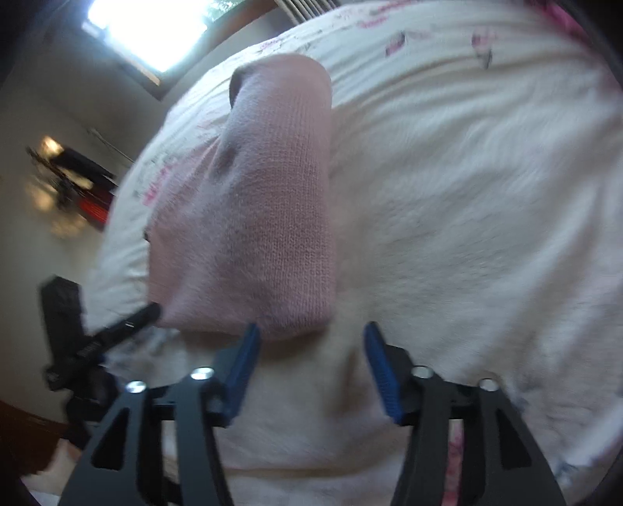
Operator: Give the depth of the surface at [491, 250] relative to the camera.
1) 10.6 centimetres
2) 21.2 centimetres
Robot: 1
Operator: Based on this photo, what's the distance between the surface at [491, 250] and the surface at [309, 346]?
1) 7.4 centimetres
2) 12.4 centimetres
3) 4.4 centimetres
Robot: 2
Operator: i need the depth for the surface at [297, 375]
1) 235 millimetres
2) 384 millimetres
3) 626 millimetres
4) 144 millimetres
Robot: 4
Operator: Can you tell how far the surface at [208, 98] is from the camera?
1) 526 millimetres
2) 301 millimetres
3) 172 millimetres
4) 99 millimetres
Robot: 1
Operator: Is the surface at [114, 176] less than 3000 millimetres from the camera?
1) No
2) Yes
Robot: 2
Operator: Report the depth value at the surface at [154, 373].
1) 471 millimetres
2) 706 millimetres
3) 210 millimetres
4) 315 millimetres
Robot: 3
